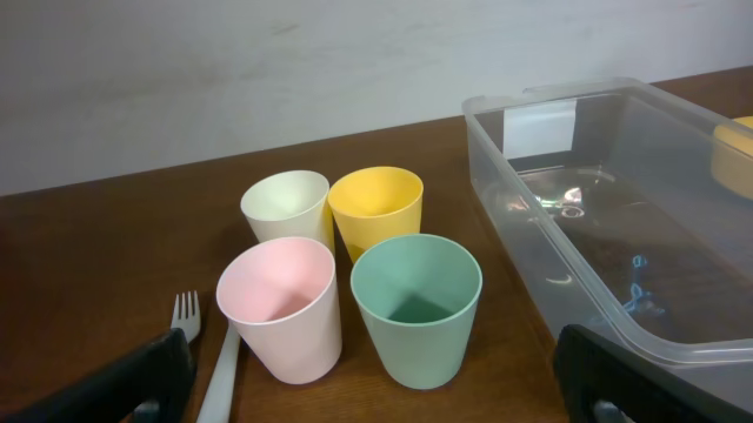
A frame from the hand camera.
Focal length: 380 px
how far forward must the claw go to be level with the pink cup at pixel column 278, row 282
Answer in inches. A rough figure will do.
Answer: 6 in
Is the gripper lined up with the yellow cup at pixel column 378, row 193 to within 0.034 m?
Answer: no
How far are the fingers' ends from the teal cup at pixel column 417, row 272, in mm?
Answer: 175 mm
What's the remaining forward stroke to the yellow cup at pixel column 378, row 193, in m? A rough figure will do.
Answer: 0.25 m
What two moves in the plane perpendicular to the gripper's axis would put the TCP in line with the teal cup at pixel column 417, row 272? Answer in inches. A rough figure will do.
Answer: 1 in right, then 3 in down
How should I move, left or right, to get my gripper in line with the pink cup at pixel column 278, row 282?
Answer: left
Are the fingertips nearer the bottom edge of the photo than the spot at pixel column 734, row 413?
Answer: no
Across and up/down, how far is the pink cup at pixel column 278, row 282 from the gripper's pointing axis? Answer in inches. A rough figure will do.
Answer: 3 in left, then 4 in down
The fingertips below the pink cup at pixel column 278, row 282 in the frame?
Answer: yes
